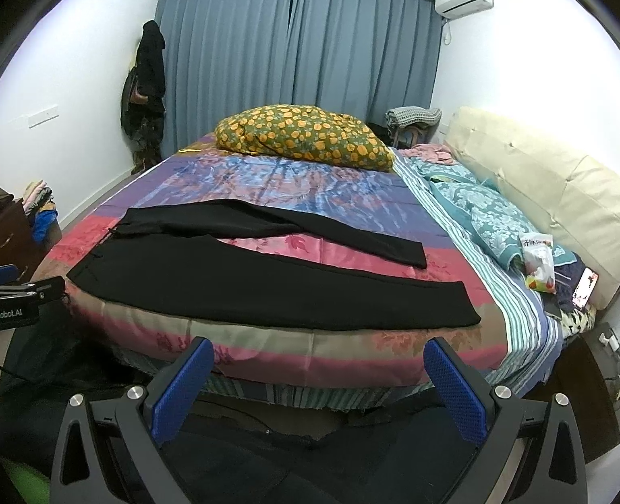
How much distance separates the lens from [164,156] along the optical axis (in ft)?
8.069

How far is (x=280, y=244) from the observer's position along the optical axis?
1.898 feet

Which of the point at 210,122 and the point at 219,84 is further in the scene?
the point at 210,122

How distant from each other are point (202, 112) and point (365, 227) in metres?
2.518

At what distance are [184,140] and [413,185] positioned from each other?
8.458ft

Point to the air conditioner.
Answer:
(467,0)

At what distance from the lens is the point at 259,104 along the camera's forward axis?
222.8 centimetres

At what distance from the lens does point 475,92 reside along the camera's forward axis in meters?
1.337

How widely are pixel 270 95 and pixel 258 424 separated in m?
2.669

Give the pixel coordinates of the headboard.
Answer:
(546, 183)

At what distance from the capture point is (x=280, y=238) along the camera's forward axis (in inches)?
23.75

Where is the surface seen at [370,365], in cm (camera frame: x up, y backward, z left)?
(-18.8, -37.5, -10.1)

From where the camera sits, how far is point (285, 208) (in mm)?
745

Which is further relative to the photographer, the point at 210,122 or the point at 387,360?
the point at 210,122

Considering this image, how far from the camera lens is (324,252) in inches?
22.63

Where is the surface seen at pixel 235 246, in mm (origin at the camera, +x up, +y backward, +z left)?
(13, -521, 162)

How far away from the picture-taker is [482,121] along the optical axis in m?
1.124

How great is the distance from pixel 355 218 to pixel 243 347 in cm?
52.8

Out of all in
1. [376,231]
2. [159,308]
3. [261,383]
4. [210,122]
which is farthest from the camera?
[210,122]
